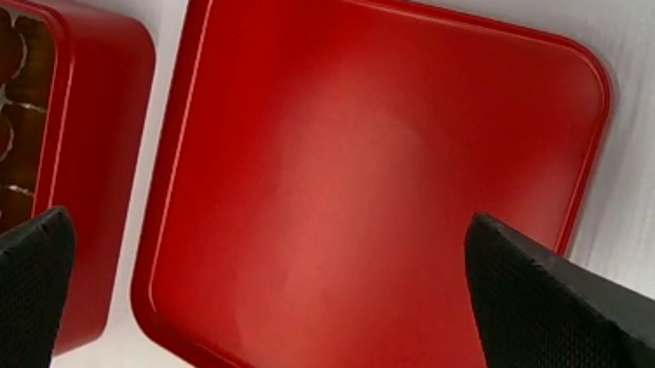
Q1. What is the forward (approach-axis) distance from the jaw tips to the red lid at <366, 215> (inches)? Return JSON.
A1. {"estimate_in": 3.0}

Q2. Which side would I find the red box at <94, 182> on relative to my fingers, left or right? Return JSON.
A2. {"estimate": "left"}

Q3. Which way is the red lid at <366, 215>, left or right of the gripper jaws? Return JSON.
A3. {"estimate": "right"}

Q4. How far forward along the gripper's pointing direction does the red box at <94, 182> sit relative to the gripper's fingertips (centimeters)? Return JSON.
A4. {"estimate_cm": 11.4}

